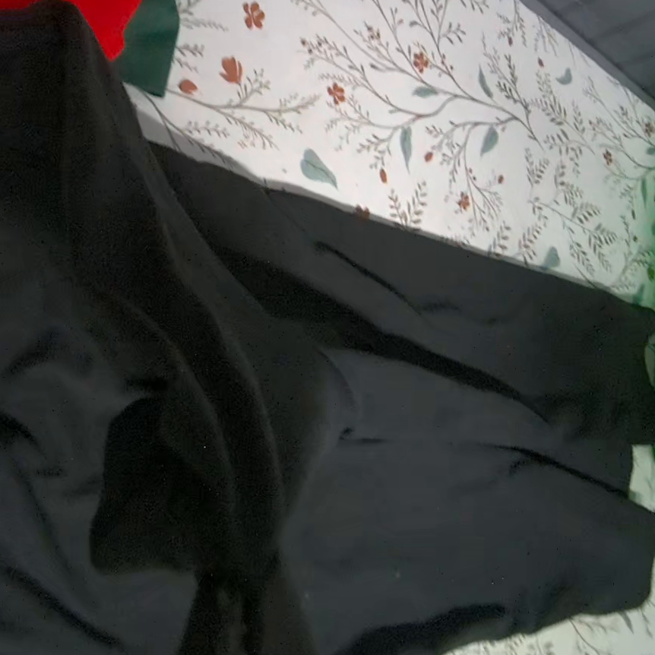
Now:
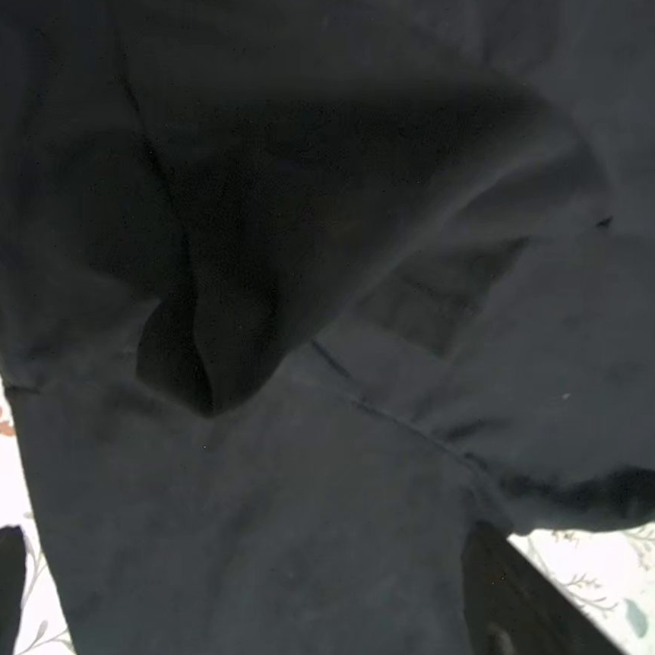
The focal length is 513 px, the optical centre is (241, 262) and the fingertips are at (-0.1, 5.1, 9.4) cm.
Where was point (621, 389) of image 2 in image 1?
[350, 575]
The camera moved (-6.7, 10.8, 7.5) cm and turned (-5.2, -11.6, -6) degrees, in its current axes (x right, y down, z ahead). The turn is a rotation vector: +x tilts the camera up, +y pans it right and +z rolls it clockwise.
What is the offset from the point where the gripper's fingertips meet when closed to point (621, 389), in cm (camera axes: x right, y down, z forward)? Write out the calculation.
Match in image 1: (350, 575)
Lens distortion: small
Without the rotation = (350, 575) rotated by (5.2, 11.6, 6) degrees = (424, 545)
Disparity in x = 424 − 621 = -197 px
Pixels from centre = 424 − 241 = 183 px
Depth = (focal length × move right − pixels from centre × move ahead) ÷ disparity = (513 × (-6.7) − 183 × 7.5) ÷ (-197) = (-3437.1 − 1372.5) ÷ (-197) = -4809.6 ÷ (-197) = 24.4 cm
Right of the camera ≈ 18.2 cm
Down from the camera ≈ 5.6 cm
Offset = (right, down, depth) − fingertips = (18.2, 5.6, 24.4) − (-0.1, 5.1, 9.4) = (18.3, 0.5, 15.0) cm
Between the fingers? no
